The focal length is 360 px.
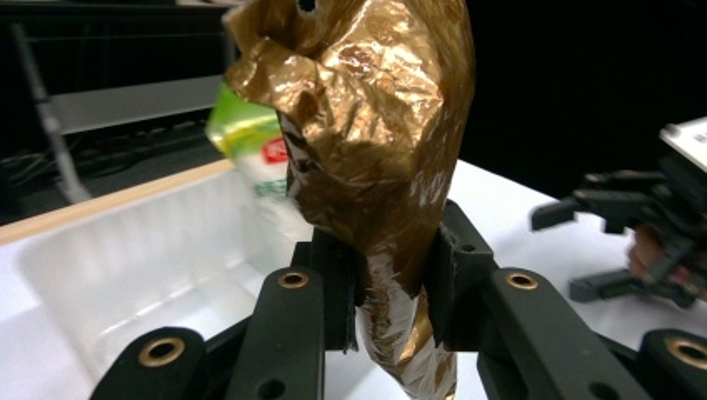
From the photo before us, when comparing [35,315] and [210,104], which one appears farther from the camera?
[210,104]

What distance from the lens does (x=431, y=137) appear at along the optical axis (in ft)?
0.204

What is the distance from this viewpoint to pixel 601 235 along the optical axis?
438 millimetres

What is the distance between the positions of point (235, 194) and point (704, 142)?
13.42 inches

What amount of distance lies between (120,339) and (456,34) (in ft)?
0.953

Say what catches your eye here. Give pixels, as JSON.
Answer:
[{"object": "clear plastic tray", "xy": [125, 269]}]

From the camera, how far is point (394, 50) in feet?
0.203

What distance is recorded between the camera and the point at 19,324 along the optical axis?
25.4 cm

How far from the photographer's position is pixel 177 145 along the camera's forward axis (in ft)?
6.221

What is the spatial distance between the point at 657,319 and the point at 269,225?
36.7 centimetres

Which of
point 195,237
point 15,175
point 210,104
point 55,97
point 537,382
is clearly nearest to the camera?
point 537,382

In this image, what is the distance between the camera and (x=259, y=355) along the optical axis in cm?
5.2

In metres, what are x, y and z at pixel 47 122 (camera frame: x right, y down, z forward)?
(-1.096, -0.279, 1.285)

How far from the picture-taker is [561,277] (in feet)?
1.205

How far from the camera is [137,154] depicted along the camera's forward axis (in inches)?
69.35

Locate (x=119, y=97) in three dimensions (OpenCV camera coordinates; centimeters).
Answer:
(-95.4, -41.9, 146.3)

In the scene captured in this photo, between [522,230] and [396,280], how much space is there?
0.394 m

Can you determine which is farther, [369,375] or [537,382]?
[369,375]
